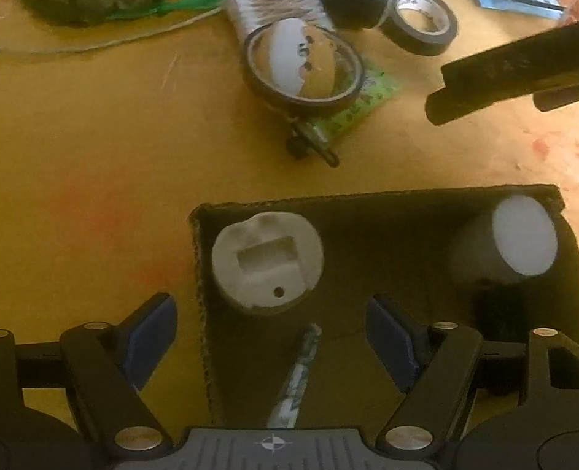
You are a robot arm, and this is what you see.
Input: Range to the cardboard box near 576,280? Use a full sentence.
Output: The depth of the cardboard box near 576,280 is 0.246 meters.
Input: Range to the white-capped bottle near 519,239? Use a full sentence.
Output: The depth of the white-capped bottle near 519,239 is 0.249 meters.
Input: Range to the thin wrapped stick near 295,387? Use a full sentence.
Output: The depth of the thin wrapped stick near 295,387 is 0.218 meters.
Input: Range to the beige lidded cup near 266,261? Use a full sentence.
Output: The depth of the beige lidded cup near 266,261 is 0.202 meters.
